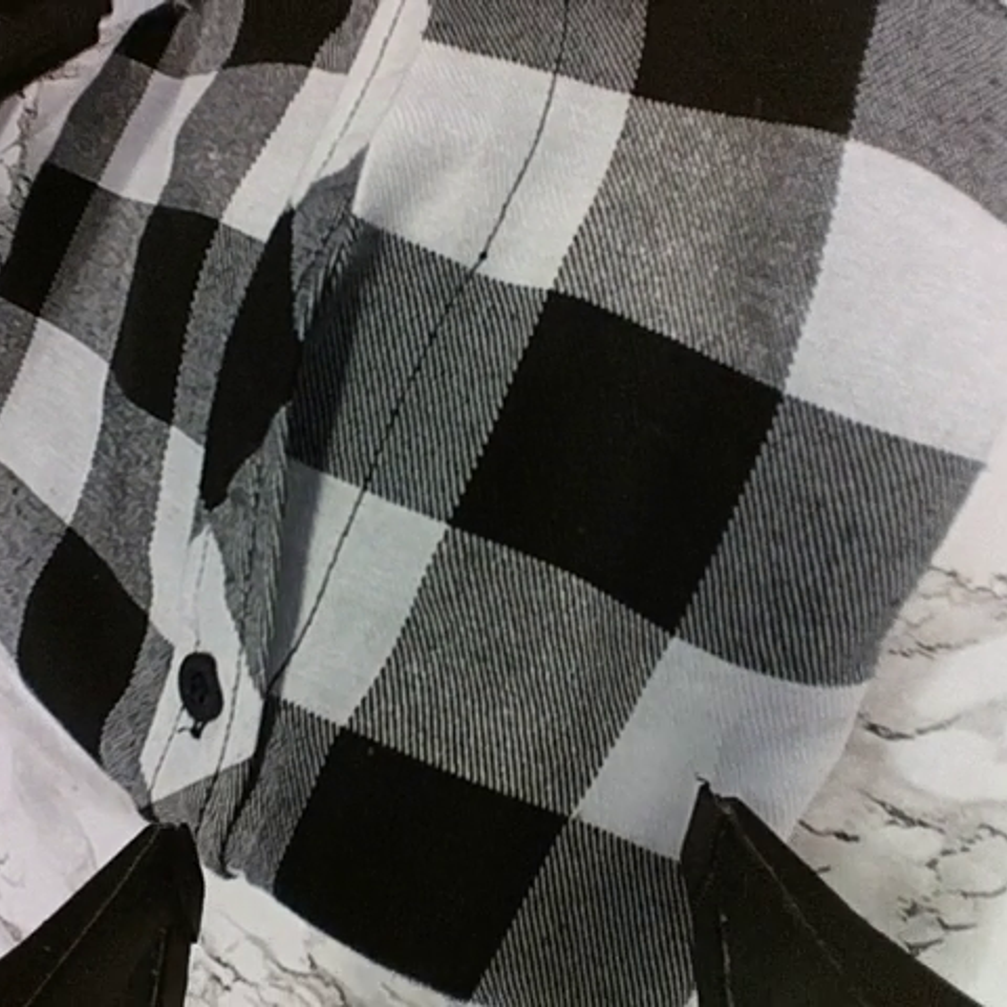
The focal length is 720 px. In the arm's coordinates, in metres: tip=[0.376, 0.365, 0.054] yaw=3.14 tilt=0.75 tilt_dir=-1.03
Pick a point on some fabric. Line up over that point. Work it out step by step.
Fabric: pixel (504, 376)
Where the gripper would land: (481, 826)
Gap right in the picture ≈ 0.008 m
Gap up in the picture ≈ 0.074 m
Picture right, in the arm's axes = (cos(yaw), sin(yaw)) = (cos(3.14), sin(3.14)) = (-1.000, 0.002)
Picture up, in the arm's axes = (-sin(yaw), cos(yaw)) = (-0.002, -1.000)
Move = gap right · picture right + gap up · picture up = 0.008 · (-1.000, 0.002) + 0.074 · (-0.002, -1.000) = (-0.008, -0.074) m
Target = tip + move = (0.376, 0.365) + (-0.008, -0.074) = (0.368, 0.291) m
Length of the move = √((-0.008)² + (-0.074)²) = 0.074 m
Lined up before the move (within 0.02 m)? 0.074 ≥ 0.02, so no
